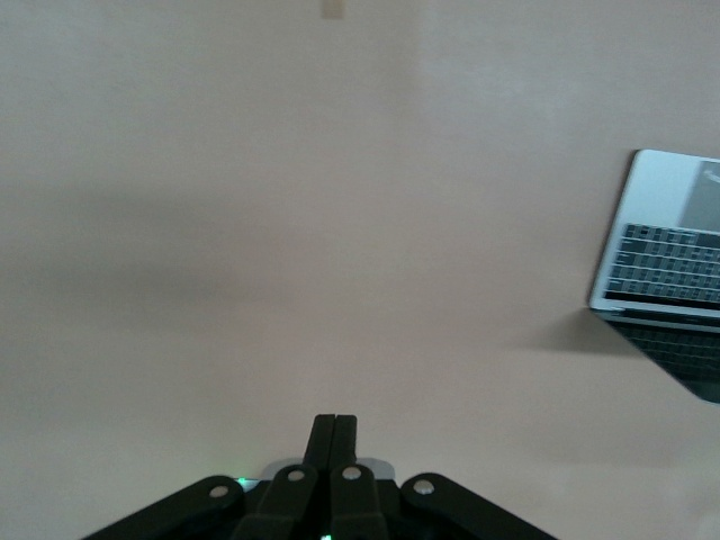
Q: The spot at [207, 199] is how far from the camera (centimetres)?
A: 51.7 cm
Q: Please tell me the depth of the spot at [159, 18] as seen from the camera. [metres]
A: 0.454 m
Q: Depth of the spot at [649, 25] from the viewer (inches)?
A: 19.1 in
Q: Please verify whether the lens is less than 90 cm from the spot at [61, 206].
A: yes
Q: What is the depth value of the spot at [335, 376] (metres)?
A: 0.604 m
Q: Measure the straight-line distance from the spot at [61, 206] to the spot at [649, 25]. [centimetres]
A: 70.6 cm
